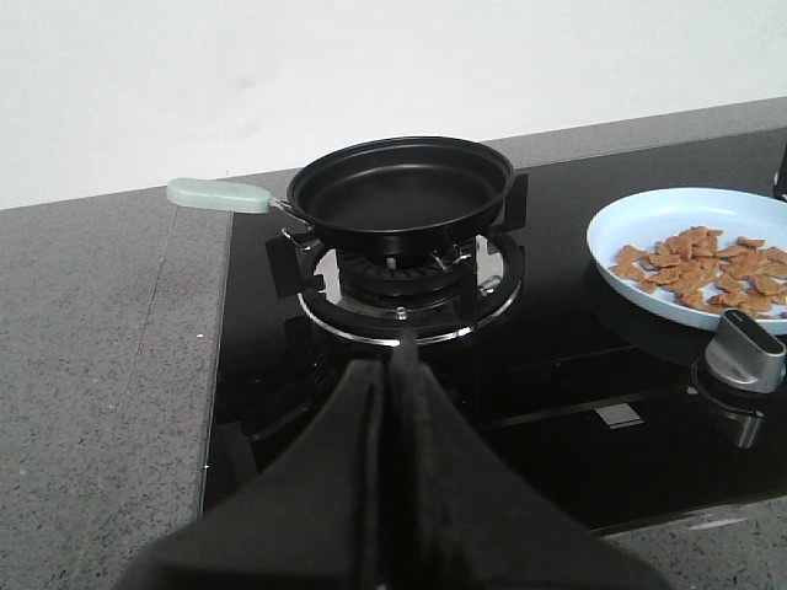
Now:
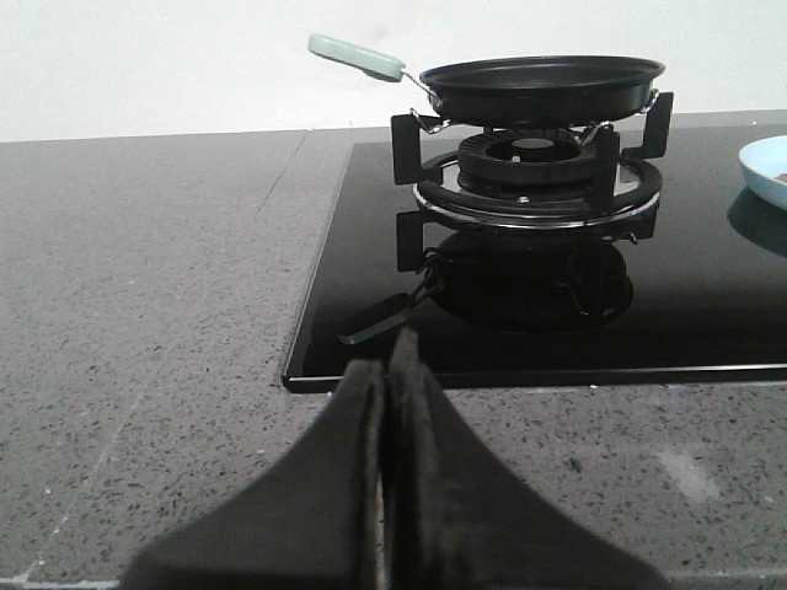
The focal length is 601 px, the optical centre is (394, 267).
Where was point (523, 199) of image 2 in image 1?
[400, 311]
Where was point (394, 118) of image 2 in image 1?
[269, 243]
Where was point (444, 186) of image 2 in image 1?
[326, 292]
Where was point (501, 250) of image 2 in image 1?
hidden
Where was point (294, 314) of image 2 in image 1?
[193, 501]
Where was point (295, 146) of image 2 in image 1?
[172, 217]
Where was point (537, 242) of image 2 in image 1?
hidden
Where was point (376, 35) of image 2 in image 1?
[240, 87]
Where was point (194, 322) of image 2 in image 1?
[95, 529]
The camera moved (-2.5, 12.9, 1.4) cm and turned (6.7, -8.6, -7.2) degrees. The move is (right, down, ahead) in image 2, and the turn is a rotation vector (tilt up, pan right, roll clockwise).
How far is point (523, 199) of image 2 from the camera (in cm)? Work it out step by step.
In image 1: (400, 311)
Lens distortion: small
Without the rotation = (400, 311) rotated by (-6.7, 8.6, 7.2) degrees = (481, 390)
Disparity in y = 390 - 199 = 191 px
Pixels from centre = 390 - 267 = 123 px
Depth = (focal length * move down - pixels from centre * move ahead) / disparity = (601 * 12.9 - 123 * 1.4) / 191 = (7752.9 - 172.2) / 191 = 7580.7 / 191 = 39.7 cm
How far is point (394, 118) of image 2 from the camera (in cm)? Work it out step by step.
In image 1: (269, 243)
Lens distortion: small
Without the rotation = (269, 243) rotated by (-6.7, 8.6, 7.2) degrees = (360, 304)
Disparity in y = 304 - 118 = 186 px
Pixels from centre = 304 - 267 = 37 px
Depth = (focal length * move down - pixels from centre * move ahead) / disparity = (601 * 12.9 - 37 * 1.4) / 186 = (7752.9 - 51.8) / 186 = 7701.1 / 186 = 41.4 cm
